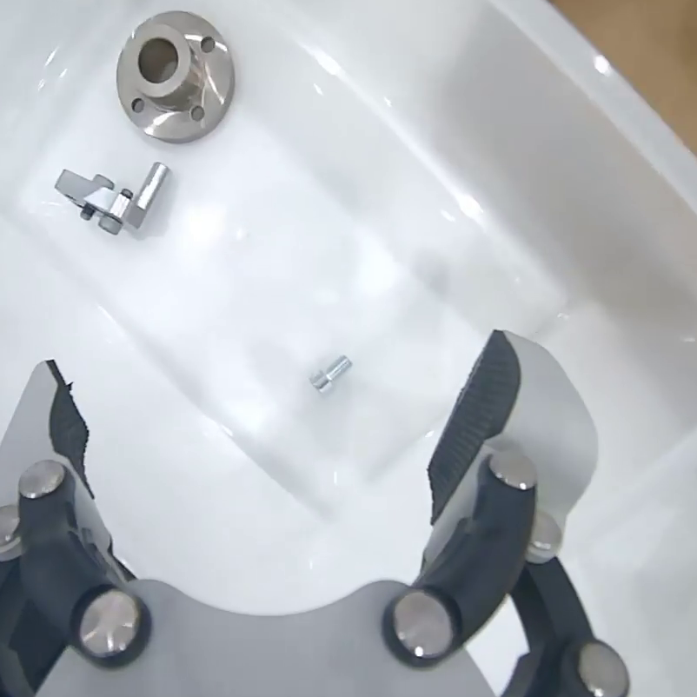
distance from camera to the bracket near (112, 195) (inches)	8
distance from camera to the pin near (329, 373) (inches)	9
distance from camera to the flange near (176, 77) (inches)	7
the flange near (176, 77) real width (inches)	2
